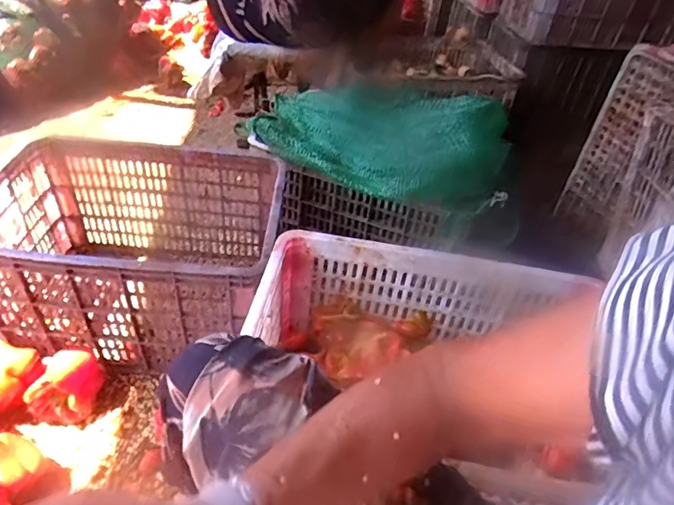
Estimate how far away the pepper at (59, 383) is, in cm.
83.9
